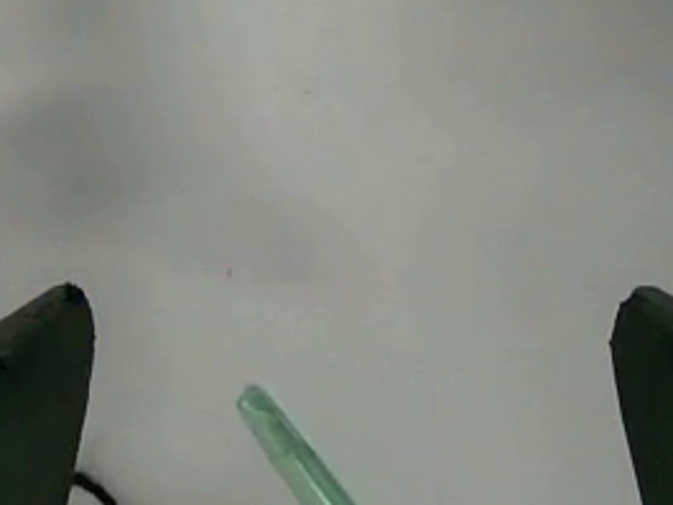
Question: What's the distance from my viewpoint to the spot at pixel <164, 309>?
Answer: That's 55.0 centimetres.

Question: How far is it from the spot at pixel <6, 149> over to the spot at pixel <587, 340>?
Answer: About 36.7 centimetres.

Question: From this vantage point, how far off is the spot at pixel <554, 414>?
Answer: 38.6 centimetres from the camera.

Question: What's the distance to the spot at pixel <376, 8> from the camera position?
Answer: Roughly 33.9 centimetres.

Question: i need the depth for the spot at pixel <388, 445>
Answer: 47.1 centimetres, roughly.

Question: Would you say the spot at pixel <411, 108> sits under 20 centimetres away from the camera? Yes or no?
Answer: No

